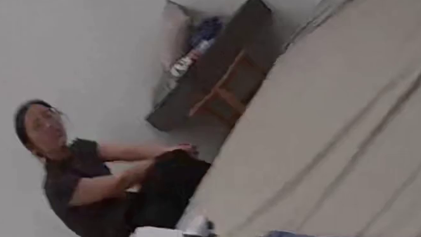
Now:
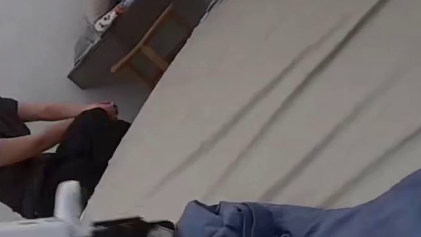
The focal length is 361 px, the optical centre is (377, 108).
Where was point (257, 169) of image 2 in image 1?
[343, 206]
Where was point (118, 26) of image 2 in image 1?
[193, 71]
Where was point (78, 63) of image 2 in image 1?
[156, 106]
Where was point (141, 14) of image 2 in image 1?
[215, 60]
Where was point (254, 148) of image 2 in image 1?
[338, 187]
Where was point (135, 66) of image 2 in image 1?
[212, 109]
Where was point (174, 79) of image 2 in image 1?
[253, 120]
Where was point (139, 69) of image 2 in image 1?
[217, 112]
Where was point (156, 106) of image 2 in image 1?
[236, 147]
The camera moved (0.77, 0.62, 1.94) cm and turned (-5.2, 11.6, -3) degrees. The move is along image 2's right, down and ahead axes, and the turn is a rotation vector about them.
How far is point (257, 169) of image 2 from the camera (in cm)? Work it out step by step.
Match in image 1: (343, 206)
Lens distortion: too large to triangulate
Depth: about 49.0 cm
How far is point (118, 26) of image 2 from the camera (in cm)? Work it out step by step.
Match in image 1: (193, 71)
Lens distortion: too large to triangulate
Depth: about 123.7 cm
